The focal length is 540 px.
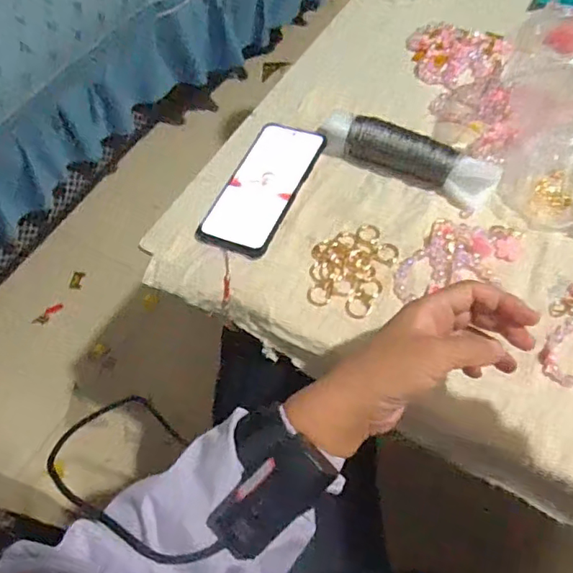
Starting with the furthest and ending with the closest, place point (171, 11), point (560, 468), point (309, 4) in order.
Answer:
point (309, 4) > point (171, 11) > point (560, 468)

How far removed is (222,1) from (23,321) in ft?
2.520

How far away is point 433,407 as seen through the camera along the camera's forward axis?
44.9 cm

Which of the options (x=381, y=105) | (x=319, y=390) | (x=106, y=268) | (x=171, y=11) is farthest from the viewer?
(x=106, y=268)

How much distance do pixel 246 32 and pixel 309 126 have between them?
27.98 inches

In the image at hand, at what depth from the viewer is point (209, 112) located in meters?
1.380

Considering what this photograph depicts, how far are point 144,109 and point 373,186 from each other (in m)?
0.764

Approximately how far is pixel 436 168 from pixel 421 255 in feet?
0.303

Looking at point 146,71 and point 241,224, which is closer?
point 241,224

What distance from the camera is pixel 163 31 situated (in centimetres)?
105.4

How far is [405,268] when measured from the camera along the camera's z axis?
50.1 cm

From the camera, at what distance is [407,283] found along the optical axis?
0.495m

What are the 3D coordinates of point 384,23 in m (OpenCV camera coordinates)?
(0.123, -0.332, 0.676)

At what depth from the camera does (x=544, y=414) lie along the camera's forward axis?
43.0cm

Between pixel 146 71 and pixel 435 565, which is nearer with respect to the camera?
pixel 435 565

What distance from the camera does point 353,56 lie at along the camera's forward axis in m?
0.647

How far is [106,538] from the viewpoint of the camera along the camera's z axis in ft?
1.057

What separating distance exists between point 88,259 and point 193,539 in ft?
3.114

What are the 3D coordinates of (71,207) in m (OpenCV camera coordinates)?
(-0.470, -0.173, 1.172)

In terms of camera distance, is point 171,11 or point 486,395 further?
point 171,11

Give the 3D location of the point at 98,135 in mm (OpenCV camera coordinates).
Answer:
(-379, -305, 1082)

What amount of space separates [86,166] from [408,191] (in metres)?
0.789

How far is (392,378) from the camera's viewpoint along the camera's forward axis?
33.9 cm
